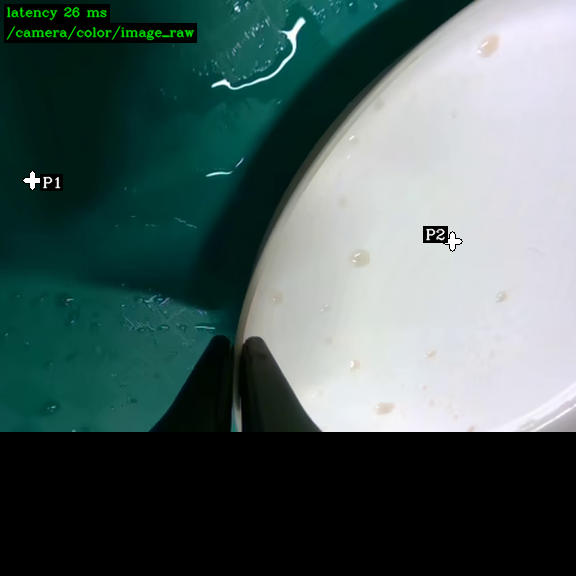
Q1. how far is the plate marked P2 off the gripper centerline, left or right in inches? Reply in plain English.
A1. 2.4 inches right to line up with the plate marked P2.

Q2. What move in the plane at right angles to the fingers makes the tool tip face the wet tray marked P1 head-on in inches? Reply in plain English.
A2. Needs 1.7 inches left and 1.7 inches up to point at the wet tray marked P1.

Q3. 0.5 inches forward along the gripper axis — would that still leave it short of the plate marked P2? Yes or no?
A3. Yes.

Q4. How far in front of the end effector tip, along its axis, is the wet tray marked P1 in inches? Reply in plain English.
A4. The wet tray marked P1 is 0.3 inches ahead.

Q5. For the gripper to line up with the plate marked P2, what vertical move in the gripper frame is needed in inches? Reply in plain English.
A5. Should be 0.7 inches up.

